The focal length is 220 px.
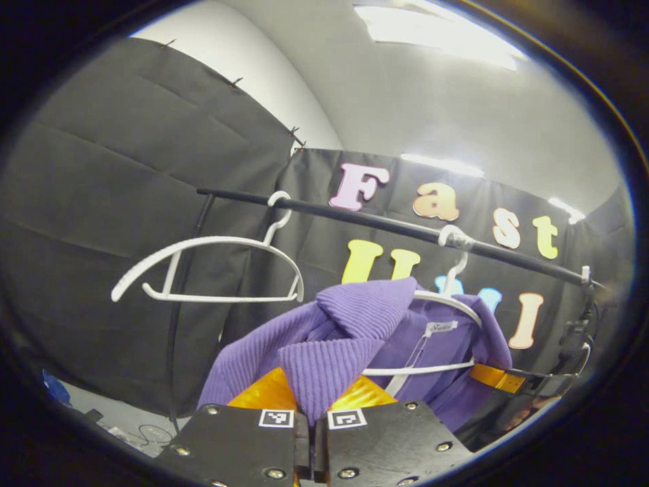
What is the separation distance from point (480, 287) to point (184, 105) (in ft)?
5.220

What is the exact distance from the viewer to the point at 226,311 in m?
0.911

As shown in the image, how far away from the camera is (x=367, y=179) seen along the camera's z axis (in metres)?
1.069

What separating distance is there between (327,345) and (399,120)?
253.9cm

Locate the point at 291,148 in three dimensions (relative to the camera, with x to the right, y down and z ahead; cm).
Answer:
(-20.6, -70.6, 127.5)

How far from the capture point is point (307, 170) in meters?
1.169

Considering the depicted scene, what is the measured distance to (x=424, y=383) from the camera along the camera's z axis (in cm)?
16.1

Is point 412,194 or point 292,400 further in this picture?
point 412,194

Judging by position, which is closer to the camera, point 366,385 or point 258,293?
point 366,385

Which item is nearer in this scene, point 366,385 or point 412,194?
point 366,385

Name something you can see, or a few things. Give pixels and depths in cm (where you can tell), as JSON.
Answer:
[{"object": "empty white hanger", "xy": [209, 270]}, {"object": "ribbed purple sweater", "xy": [345, 338]}, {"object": "black rail", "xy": [385, 226], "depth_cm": 26.8}]

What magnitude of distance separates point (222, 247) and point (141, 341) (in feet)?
2.111

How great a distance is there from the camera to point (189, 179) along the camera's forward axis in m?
0.743

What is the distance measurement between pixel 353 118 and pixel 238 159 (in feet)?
5.825

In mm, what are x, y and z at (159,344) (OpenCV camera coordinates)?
(-726, 516, 650)

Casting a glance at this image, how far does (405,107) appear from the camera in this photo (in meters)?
1.681

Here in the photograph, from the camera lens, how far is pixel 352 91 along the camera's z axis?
165.1cm

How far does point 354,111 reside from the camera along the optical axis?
195.5 centimetres
